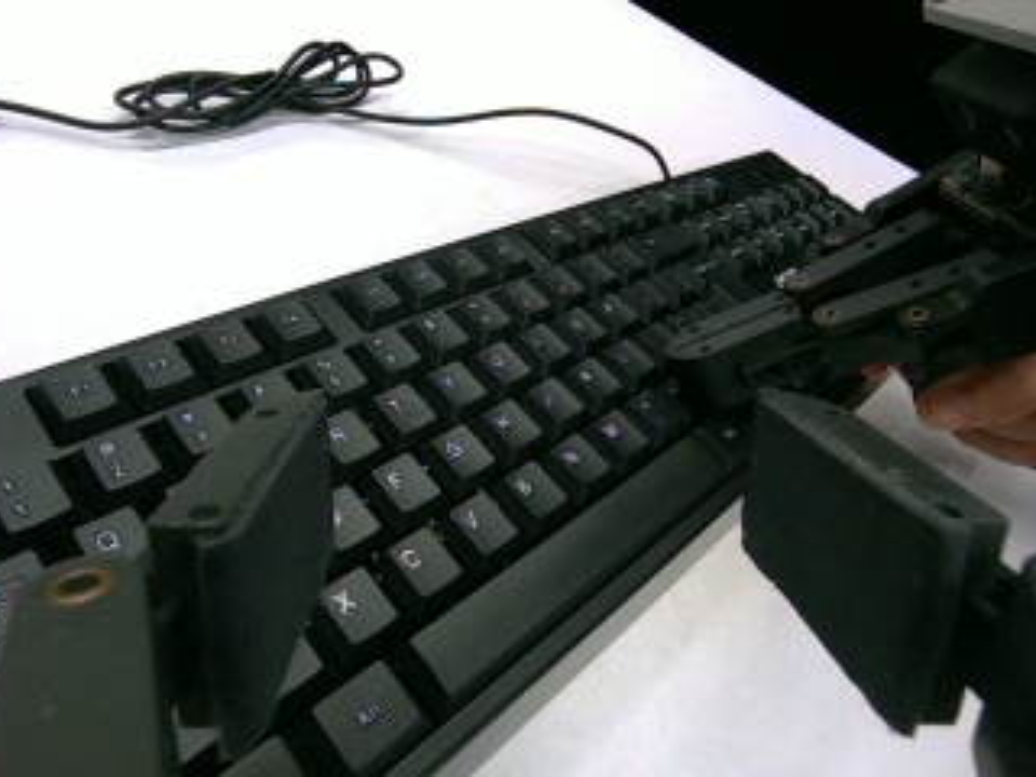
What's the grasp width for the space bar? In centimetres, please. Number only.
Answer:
1.6
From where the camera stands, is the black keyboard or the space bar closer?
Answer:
space bar
